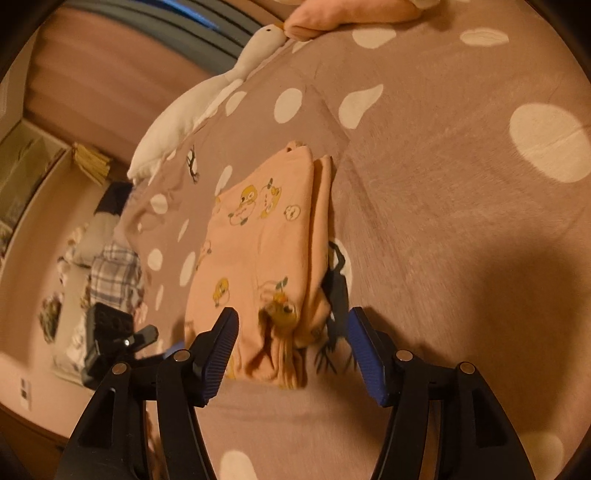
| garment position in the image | (258, 258) |
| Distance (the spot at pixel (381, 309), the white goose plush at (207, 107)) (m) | 0.72 |
